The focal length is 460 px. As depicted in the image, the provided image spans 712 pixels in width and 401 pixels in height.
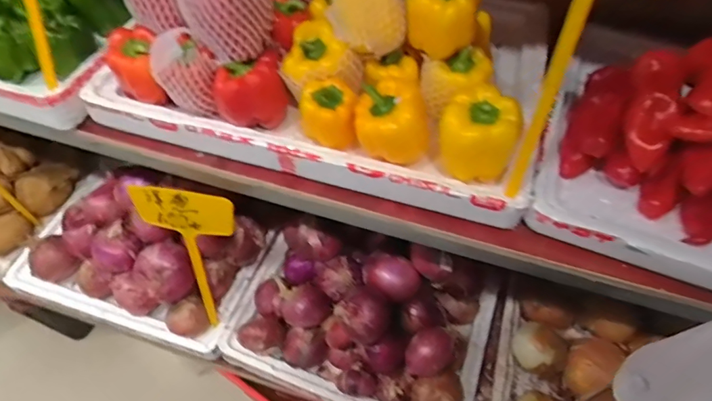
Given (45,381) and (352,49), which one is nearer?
(352,49)

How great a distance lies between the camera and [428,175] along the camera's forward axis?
0.556 metres

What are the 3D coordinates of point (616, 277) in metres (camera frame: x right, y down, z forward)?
(0.305, 0.090, 0.543)

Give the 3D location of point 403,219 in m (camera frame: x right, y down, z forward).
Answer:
(0.060, 0.024, 0.587)

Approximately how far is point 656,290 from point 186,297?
72.1cm

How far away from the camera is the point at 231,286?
91.7 cm

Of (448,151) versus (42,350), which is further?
(42,350)

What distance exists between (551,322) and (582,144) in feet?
1.435

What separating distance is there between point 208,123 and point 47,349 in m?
1.479

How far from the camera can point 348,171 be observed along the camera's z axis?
1.863 ft

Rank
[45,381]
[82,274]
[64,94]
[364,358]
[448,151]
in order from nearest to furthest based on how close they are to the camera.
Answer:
[448,151], [64,94], [364,358], [82,274], [45,381]

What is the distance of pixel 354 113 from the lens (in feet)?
1.846

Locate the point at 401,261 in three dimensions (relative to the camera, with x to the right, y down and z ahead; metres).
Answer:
(0.075, 0.102, 0.771)

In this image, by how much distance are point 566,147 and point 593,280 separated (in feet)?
0.554

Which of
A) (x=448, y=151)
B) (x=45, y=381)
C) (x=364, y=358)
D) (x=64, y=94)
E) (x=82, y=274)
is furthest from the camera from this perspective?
(x=45, y=381)

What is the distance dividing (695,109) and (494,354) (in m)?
0.567

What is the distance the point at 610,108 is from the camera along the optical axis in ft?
1.896

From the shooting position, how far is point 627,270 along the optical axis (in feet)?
1.800

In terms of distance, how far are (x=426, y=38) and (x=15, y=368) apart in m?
1.831

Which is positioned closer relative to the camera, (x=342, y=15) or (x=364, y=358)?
(x=342, y=15)

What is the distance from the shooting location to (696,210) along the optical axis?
539mm

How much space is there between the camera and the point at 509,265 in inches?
23.16

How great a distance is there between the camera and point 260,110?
0.589 m
